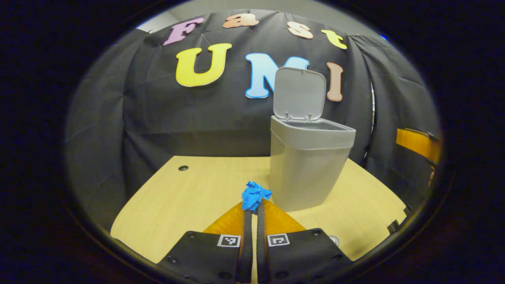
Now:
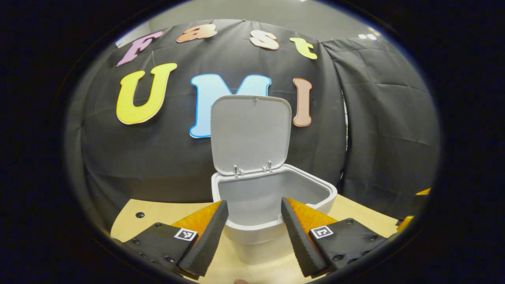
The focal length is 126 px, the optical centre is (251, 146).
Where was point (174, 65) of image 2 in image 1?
[229, 45]
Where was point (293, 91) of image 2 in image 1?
[327, 72]
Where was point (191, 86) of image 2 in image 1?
[245, 61]
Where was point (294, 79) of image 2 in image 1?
[328, 63]
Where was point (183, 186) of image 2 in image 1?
[232, 140]
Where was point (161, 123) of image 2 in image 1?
[218, 87]
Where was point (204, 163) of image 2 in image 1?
[255, 120]
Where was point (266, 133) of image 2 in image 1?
[309, 95]
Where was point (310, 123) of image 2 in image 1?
[341, 100]
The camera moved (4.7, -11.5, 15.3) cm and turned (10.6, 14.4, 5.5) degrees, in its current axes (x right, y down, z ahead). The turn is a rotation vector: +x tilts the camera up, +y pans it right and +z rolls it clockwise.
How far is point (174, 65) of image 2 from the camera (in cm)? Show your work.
Match in image 1: (229, 45)
Lens distortion: too large to triangulate
Estimated depth ≈ 40.4 cm
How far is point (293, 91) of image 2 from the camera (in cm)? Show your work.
Match in image 1: (327, 72)
Lens distortion: too large to triangulate
Estimated depth ≈ 60.4 cm
